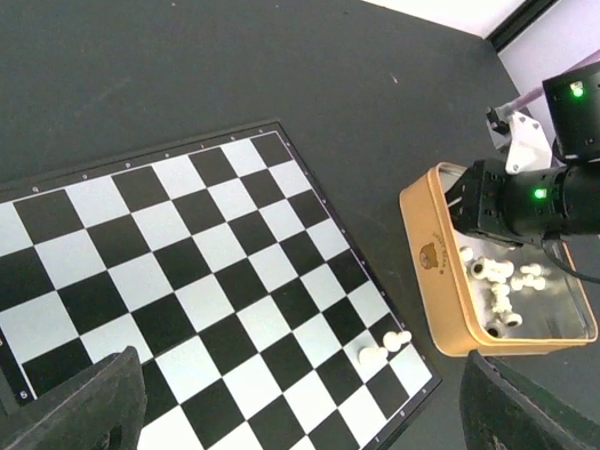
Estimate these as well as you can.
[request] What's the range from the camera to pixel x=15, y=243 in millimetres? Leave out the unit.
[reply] 266
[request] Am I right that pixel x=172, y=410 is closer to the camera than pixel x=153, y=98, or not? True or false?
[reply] true
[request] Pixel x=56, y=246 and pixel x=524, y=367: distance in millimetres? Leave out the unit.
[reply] 444
